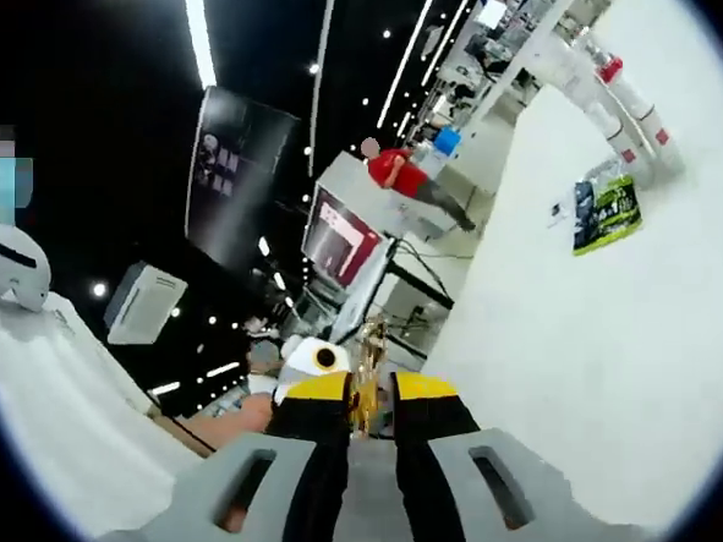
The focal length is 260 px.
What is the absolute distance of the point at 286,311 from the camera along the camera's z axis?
183.90 inches

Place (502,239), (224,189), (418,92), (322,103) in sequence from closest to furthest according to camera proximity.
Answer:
(502,239) → (224,189) → (322,103) → (418,92)

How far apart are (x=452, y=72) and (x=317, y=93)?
3.11 m

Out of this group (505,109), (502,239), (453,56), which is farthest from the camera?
(453,56)

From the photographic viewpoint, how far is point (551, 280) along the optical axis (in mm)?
285

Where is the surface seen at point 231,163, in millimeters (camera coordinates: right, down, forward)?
(-371, -300, 622)

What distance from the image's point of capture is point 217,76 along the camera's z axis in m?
1.22

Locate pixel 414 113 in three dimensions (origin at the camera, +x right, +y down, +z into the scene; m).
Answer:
(1.145, -3.491, 4.881)

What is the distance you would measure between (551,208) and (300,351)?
1.525 ft

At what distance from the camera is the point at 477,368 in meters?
0.33

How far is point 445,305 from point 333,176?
430.4 cm

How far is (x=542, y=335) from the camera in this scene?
0.817 feet

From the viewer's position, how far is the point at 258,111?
0.52 m

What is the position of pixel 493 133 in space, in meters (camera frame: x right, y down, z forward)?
(1.366, -1.415, 2.156)

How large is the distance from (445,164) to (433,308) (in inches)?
69.64

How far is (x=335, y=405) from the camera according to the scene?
0.08 m

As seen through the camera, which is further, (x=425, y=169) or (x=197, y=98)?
(x=425, y=169)

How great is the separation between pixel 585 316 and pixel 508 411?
0.14 metres

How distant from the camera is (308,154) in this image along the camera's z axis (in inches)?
153.90

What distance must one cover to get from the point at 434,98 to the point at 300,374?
5870 millimetres

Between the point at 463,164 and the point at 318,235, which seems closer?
the point at 318,235

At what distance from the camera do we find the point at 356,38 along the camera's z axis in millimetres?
2516

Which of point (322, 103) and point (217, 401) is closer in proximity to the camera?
point (322, 103)
